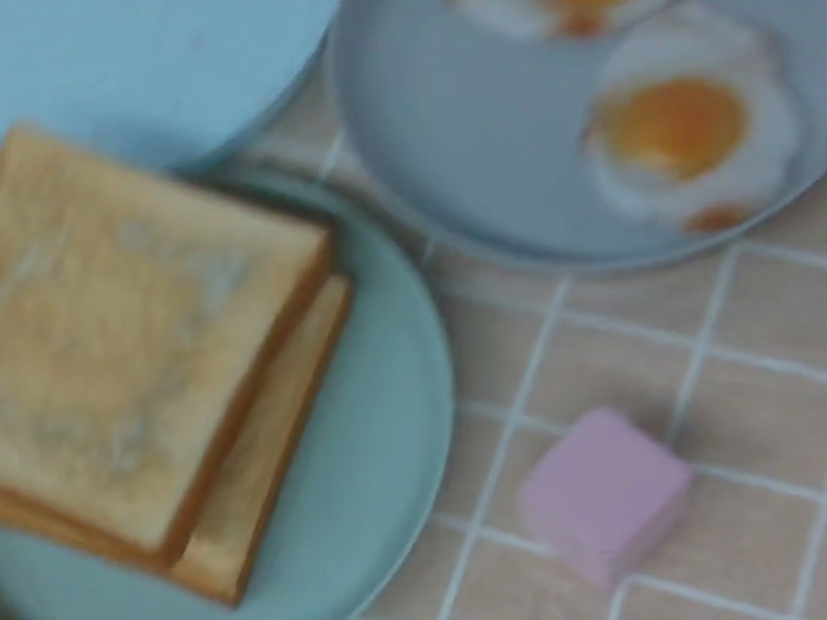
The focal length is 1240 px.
Moving the pink cube at 601,494 away from the photo's centre by pushing: which side is the pusher on, left or right?

Left.

Which side should I shove the pink cube at 601,494 from, right or left, so it slides out of the frame across the more distant side edge?

Right.

